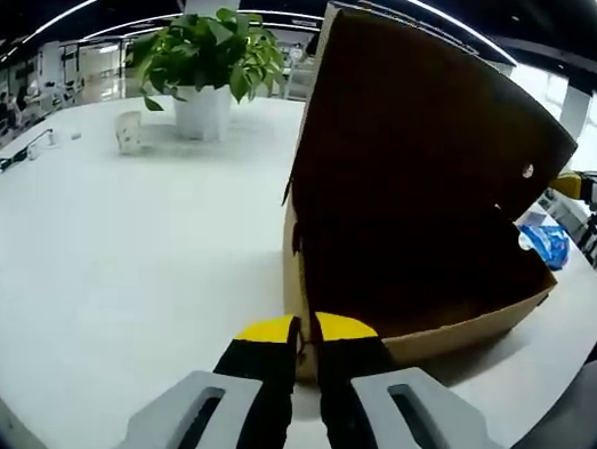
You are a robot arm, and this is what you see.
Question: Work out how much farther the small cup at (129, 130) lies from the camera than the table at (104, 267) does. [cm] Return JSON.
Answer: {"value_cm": 17.5}

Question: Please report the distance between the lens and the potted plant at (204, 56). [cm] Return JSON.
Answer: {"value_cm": 33.8}

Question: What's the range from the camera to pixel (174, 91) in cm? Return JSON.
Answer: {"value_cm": 37.3}

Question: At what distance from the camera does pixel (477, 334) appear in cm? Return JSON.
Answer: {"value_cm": 13.8}

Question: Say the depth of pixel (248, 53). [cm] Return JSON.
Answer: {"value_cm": 43.1}

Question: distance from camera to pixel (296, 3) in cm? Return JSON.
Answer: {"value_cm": 414.0}

